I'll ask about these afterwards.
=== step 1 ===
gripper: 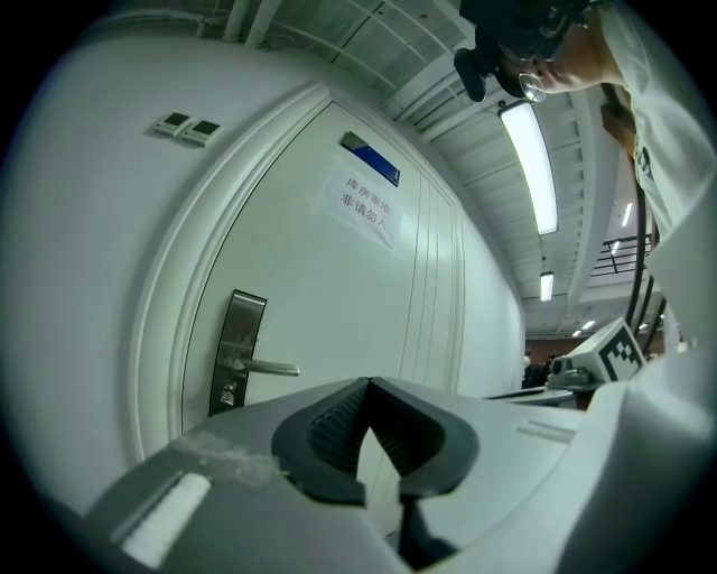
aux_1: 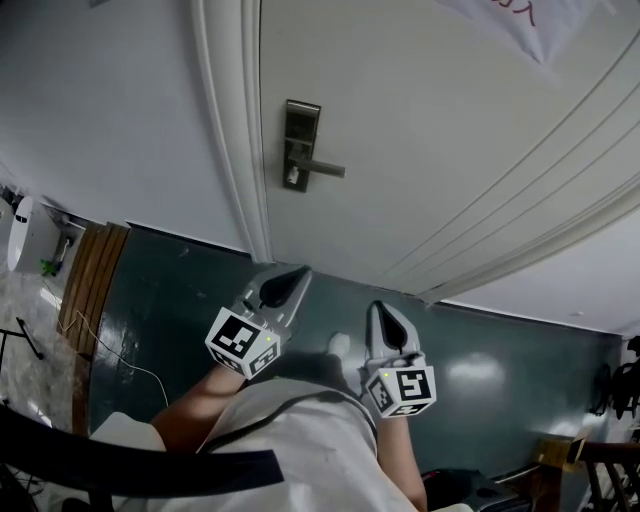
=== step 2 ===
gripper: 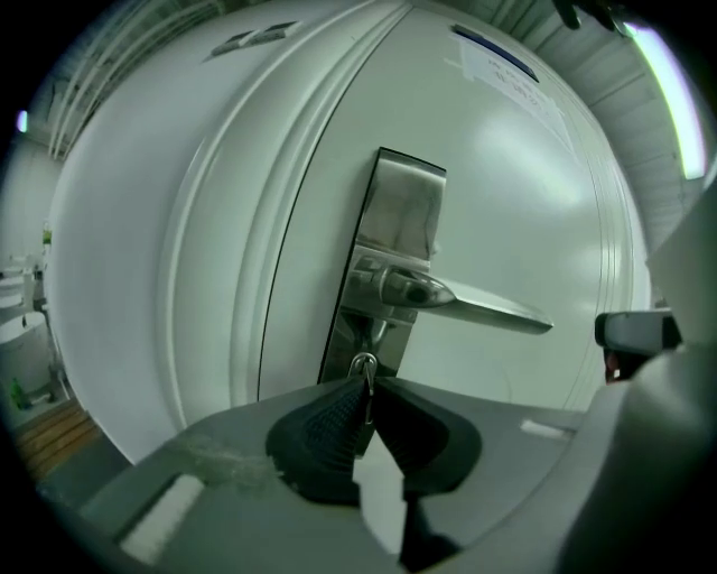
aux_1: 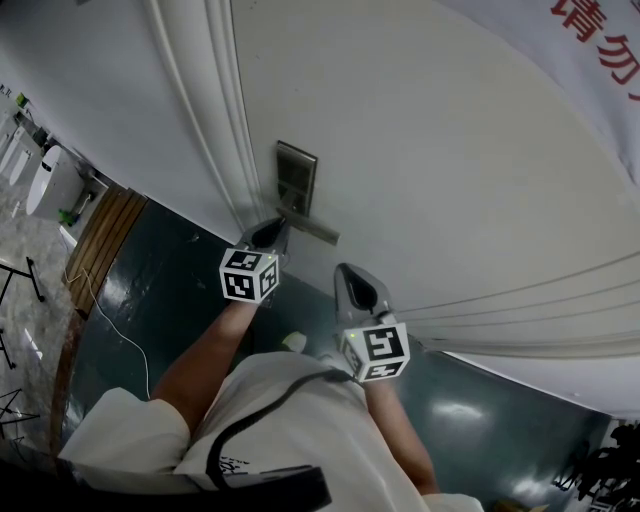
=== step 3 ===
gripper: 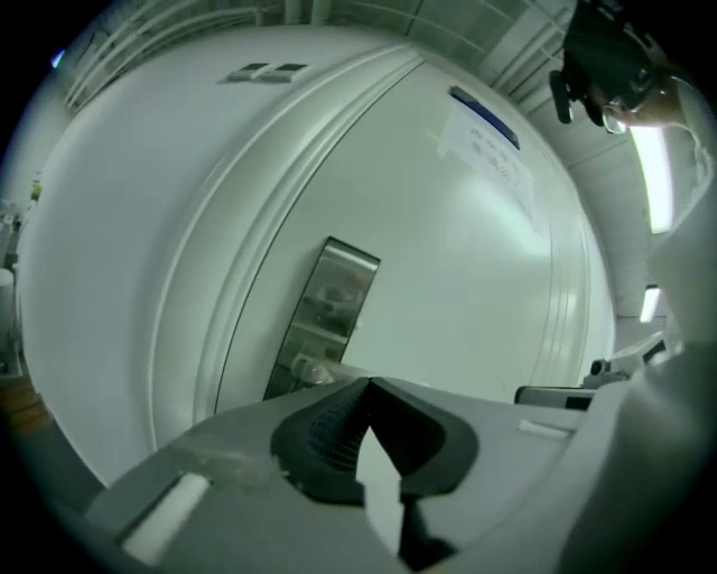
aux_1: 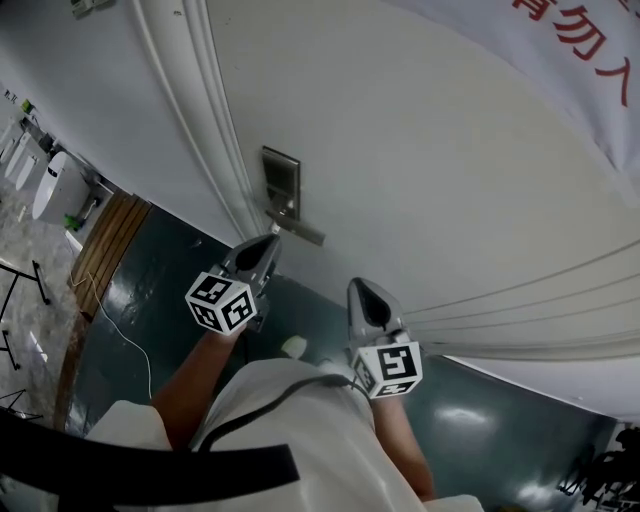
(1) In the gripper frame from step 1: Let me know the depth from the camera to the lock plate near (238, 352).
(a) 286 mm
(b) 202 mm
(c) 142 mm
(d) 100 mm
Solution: a
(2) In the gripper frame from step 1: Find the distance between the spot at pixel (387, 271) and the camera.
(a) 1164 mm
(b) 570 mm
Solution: b
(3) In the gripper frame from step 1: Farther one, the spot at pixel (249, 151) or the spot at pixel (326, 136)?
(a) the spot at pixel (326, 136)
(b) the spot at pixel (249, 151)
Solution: a
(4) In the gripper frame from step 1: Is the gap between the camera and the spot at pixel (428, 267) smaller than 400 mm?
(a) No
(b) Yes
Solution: a
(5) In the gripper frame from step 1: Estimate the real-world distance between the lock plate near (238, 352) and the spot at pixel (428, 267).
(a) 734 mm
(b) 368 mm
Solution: a
